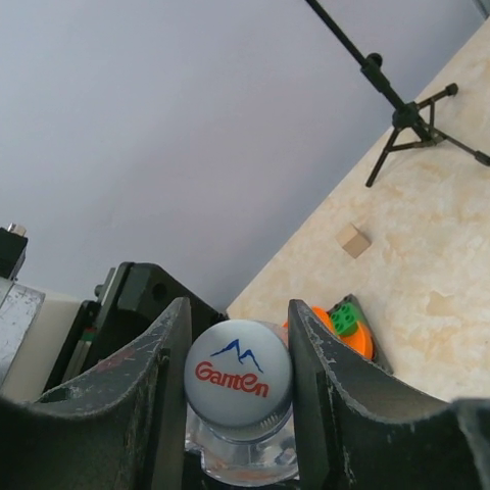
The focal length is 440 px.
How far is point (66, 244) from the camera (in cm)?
72.0
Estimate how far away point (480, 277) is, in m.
0.45
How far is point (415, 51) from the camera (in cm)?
75.0
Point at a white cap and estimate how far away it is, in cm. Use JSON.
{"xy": [238, 359], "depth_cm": 12.0}
